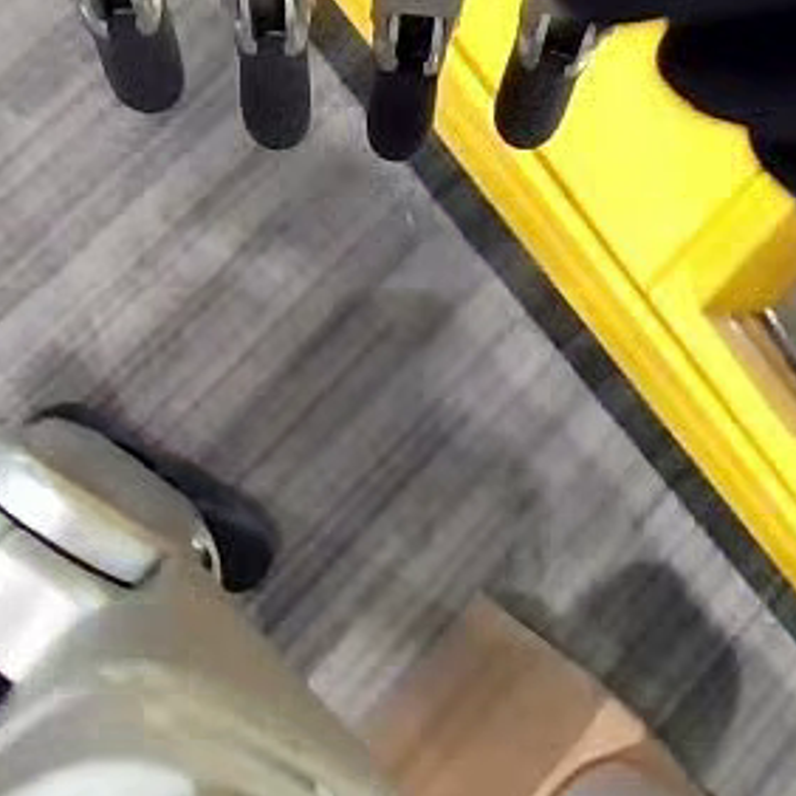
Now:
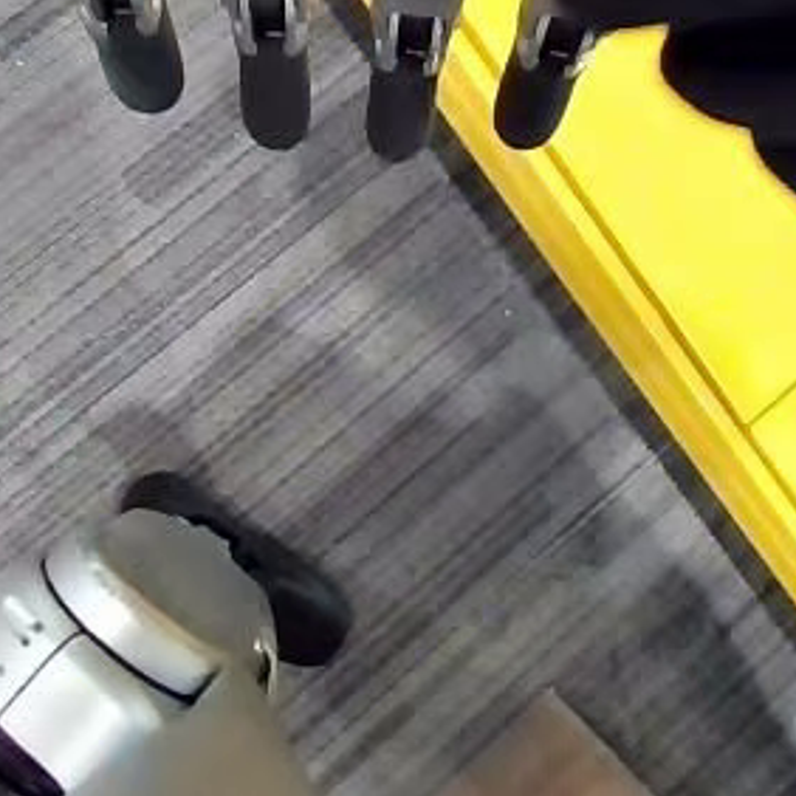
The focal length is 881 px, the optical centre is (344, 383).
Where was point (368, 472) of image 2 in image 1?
[281, 388]
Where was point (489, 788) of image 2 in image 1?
[425, 695]
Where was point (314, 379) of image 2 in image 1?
[220, 295]
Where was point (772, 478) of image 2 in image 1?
[677, 345]
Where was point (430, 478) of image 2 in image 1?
[345, 390]
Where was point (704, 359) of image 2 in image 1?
[606, 229]
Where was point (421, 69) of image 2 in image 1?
on the gripper
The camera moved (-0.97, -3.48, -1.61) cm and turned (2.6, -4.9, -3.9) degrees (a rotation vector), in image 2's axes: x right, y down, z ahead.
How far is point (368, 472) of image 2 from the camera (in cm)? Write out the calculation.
Same point in image 1: (281, 388)
Lens distortion: small
With the camera's turn undone = (281, 388) rotated by (-2.6, 4.9, 3.9) degrees = (355, 426)
Shift in y = 426 - 472 = -46 px
Pixels from centre = 426 - 383 = 43 px
Depth = (focal length * move down - pixels from centre * move ahead) / shift = (881 * (-3.48) - 43 * (-1.61)) / (-46) = (-3065.88 - (-69.23)) / (-46) = -2996.65 / (-46) = 65.1 cm
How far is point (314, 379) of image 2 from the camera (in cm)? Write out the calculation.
Same point in image 1: (220, 295)
Lens distortion: small
With the camera's turn undone = (220, 295) rotated by (-2.6, 4.9, 3.9) degrees = (301, 330)
Shift in y = 330 - 379 = -49 px
Pixels from centre = 330 - 383 = -53 px
Depth = (focal length * move down - pixels from centre * move ahead) / shift = (881 * (-3.48) - (-53) * (-1.61)) / (-49) = (-3065.88 - 85.33) / (-49) = -3151.21 / (-49) = 64.3 cm
